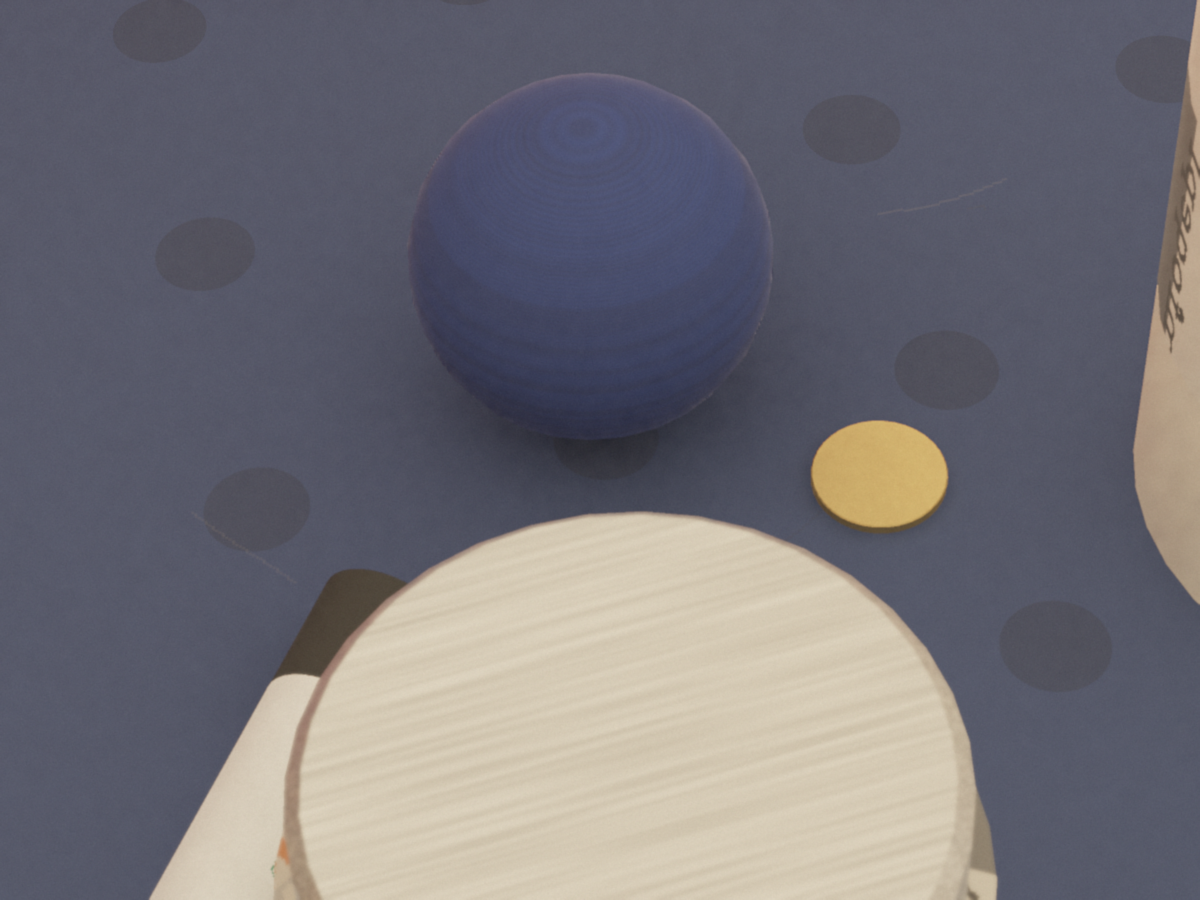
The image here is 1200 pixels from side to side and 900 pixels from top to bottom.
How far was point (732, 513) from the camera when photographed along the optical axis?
1.624 ft

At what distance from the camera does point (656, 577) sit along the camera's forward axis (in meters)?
0.357

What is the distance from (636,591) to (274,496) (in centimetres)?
15.5

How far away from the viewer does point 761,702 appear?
34.6cm

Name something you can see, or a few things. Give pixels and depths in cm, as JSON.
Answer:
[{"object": "coin", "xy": [879, 477], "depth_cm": 49.6}]

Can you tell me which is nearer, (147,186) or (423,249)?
(423,249)

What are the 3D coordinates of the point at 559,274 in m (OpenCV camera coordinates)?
(-0.006, -0.026, 0.464)

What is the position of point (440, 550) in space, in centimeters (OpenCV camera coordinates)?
(-2.5, 1.6, 49.3)

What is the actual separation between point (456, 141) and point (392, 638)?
0.146 m

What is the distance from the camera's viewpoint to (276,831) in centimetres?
43.8

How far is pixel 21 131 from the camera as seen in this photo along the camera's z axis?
0.555 meters

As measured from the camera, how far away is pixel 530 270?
0.465 meters

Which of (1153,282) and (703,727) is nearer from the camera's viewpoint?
(703,727)

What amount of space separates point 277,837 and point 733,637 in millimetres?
109

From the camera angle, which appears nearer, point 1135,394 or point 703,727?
point 703,727

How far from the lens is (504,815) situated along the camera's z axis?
0.338 metres

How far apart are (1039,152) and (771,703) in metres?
0.219

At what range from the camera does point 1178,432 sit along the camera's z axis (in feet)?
1.525
